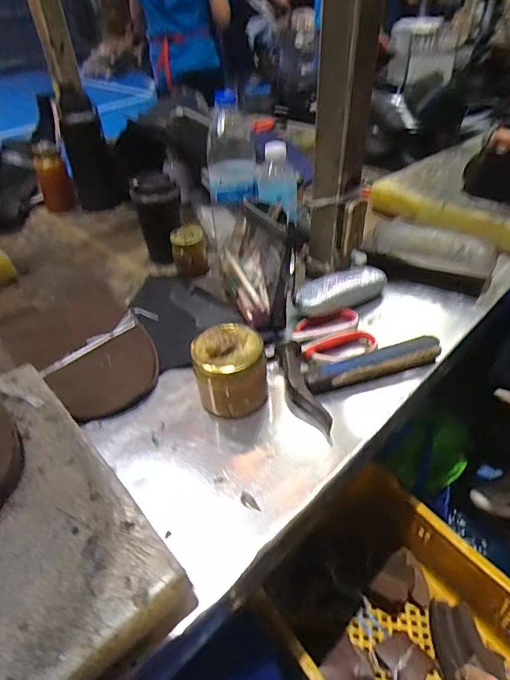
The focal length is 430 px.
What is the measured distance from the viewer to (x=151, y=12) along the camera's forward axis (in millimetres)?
1781

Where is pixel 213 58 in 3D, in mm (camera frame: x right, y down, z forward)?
(-198, -1344, 2032)

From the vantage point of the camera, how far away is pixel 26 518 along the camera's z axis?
351mm

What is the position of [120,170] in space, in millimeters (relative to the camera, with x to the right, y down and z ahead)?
(-280, -354, 888)

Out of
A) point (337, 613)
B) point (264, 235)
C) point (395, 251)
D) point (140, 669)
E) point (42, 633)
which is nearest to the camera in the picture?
point (42, 633)

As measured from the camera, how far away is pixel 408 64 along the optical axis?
1.40 metres

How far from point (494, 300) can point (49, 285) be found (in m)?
0.76

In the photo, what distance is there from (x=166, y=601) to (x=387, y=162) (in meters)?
1.09

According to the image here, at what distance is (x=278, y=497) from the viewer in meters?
0.43

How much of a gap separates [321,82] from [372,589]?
0.86 m

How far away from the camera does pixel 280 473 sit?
445mm

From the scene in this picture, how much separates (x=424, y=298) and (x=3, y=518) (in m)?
0.60

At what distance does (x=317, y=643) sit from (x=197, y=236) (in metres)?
0.81

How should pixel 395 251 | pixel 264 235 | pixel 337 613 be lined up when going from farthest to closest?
pixel 337 613 > pixel 395 251 > pixel 264 235

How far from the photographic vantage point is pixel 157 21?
182.7cm

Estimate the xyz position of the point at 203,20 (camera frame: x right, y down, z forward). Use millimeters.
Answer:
(-225, -1408, 1875)

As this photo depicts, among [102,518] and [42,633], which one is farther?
[102,518]

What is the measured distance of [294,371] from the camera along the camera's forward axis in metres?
0.52

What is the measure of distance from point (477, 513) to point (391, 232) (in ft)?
2.67

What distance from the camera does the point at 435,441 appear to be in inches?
38.52

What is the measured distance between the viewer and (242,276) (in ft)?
2.12

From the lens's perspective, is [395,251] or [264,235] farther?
[395,251]

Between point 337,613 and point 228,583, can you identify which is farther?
point 337,613
